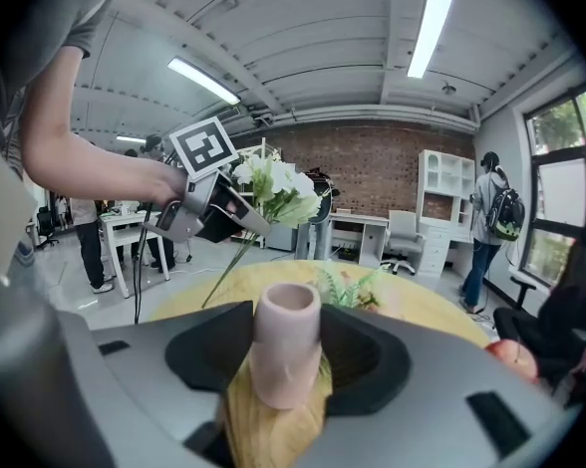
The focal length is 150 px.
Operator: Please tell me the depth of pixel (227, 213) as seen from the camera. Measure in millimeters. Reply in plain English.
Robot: 198 millimetres, roughly.
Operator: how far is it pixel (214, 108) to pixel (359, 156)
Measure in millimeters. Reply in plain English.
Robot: About 2873 millimetres, straight-line.
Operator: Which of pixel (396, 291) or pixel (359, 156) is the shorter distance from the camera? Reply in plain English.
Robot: Pixel (396, 291) sits closer.
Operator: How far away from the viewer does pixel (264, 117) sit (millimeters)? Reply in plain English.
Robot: The camera is 2382 millimetres from pixel (264, 117).
